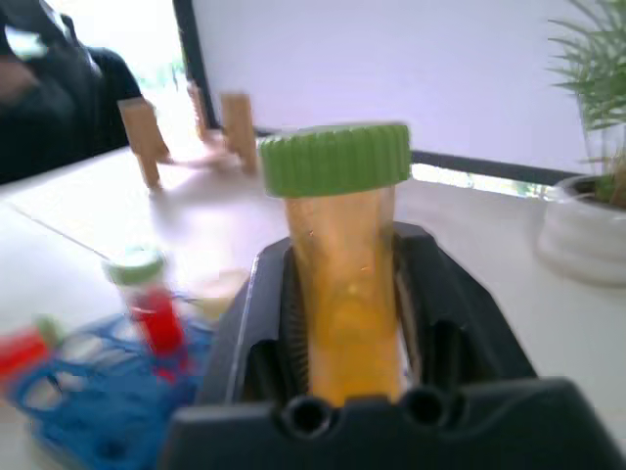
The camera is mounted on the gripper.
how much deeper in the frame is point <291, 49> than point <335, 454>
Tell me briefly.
That's about 706 mm.
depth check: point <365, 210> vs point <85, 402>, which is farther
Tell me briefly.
Point <85, 402> is farther.
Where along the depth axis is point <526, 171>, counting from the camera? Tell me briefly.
587 mm, roughly.
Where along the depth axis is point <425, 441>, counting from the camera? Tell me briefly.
Point <425, 441> sits about 50 mm away.
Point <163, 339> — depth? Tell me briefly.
It's about 260 mm away.
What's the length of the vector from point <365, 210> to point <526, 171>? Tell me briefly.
About 611 mm, straight-line.
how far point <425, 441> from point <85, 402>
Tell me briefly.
They're about 236 mm apart.
